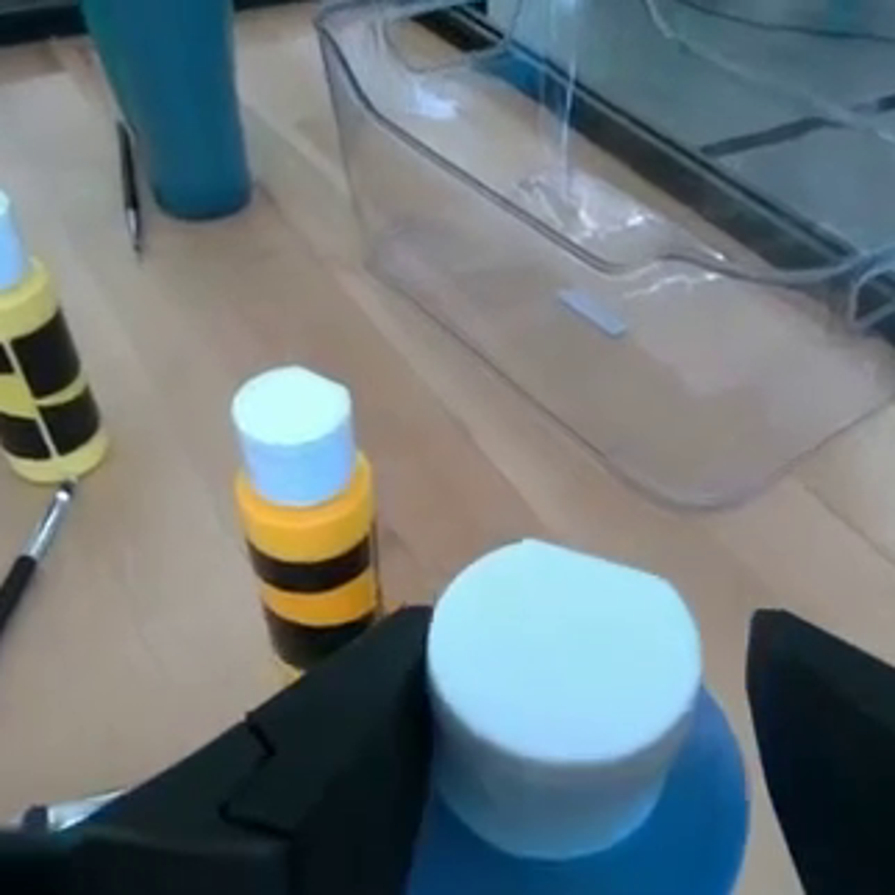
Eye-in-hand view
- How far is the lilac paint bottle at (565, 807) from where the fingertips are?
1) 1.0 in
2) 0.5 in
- 1
